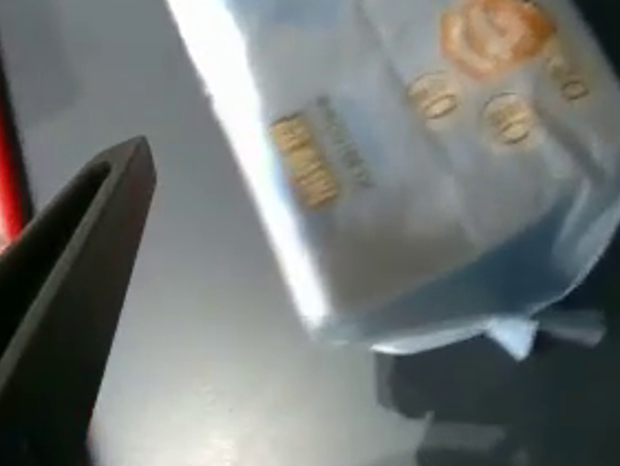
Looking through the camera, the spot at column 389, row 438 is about 21.6 centimetres away.
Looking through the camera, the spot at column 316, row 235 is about 12.4 centimetres away.
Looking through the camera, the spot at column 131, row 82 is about 25.7 centimetres away.
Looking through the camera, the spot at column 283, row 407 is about 22.5 centimetres away.
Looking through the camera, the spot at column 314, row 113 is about 12.7 centimetres away.
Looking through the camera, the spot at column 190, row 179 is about 24.4 centimetres away.
